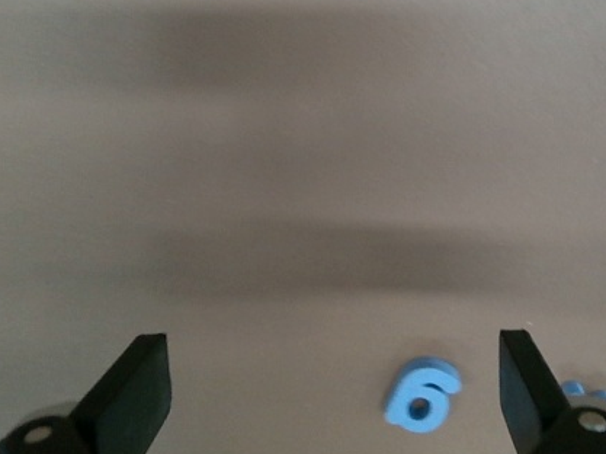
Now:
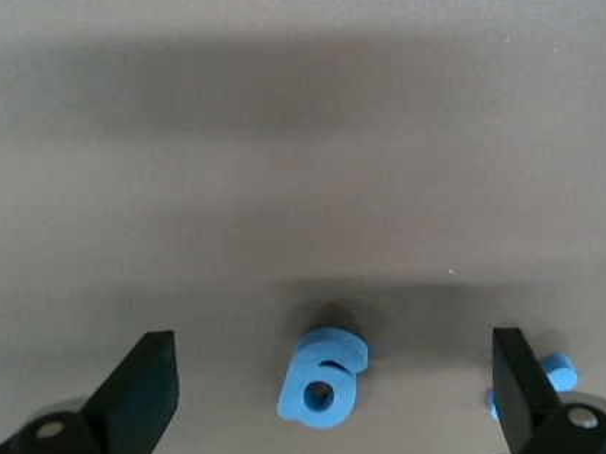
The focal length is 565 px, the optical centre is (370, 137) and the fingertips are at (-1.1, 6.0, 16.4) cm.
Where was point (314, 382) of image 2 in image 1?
[415, 398]
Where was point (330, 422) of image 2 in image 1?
[426, 428]
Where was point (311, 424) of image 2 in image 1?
[411, 428]
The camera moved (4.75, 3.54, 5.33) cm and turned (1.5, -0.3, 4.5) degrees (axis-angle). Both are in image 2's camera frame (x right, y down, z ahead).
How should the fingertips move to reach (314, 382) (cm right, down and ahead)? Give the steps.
In image 1: (415, 398)
Lens distortion: small
Without the rotation = (415, 398) rotated by (-1.5, 0.3, -4.5) degrees = (440, 412)
Shift in x = 440 - 314 = 126 px
Pixels from centre = 440 - 370 = 70 px
Depth = (focal length * move right - pixels from centre * move ahead) / shift = (565 * 4.75 - 70 * 5.33) / 126 = (2683.75 - 373.1) / 126 = 2310.65 / 126 = 18.3 cm
Right of the camera = (x - centre x) * depth / focal length = (314 - 370) * 18.3 / 565 = -1.8 cm
Down from the camera = (y - centre y) * depth / focal length = (382 - 137) * 18.3 / 565 = 7.9 cm
Offset = (right, down, depth) - fingertips = (-1.8, 7.9, 18.3) - (-1.1, 6.0, 16.4) = (-0.7, 1.9, 1.9) cm
Would closing now pinch that exact spot? no
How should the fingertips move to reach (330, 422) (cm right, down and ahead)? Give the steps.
In image 1: (426, 428)
Lens distortion: small
Without the rotation = (426, 428) rotated by (-1.5, 0.3, -4.5) degrees = (453, 442)
Shift in x = 453 - 330 = 123 px
Pixels from centre = 453 - 370 = 83 px
Depth = (focal length * move right - pixels from centre * move ahead) / shift = (565 * 4.75 - 83 * 5.33) / 123 = (2683.75 - 442.39) / 123 = 2241.36 / 123 = 18.2 cm
Right of the camera = (x - centre x) * depth / focal length = (330 - 370) * 18.2 / 565 = -1.3 cm
Down from the camera = (y - centre y) * depth / focal length = (422 - 137) * 18.2 / 565 = 9.2 cm
Offset = (right, down, depth) - fingertips = (-1.3, 9.2, 18.2) - (-1.1, 6.0, 16.4) = (-0.2, 3.2, 1.8) cm
Would closing now pinch that exact spot? no
